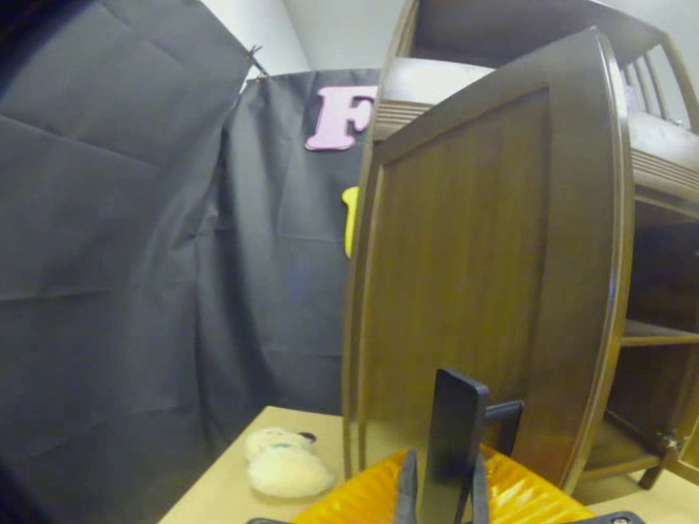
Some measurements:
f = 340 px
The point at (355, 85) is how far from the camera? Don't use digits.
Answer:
Thirty-eight centimetres.
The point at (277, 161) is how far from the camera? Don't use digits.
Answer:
Thirty-eight centimetres.
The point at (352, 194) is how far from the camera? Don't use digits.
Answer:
Thirty-six centimetres.
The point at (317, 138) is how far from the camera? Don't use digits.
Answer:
Thirty-eight centimetres.
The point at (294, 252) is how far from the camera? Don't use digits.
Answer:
Thirty-six centimetres.
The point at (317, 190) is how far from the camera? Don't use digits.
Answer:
Thirty-six centimetres.
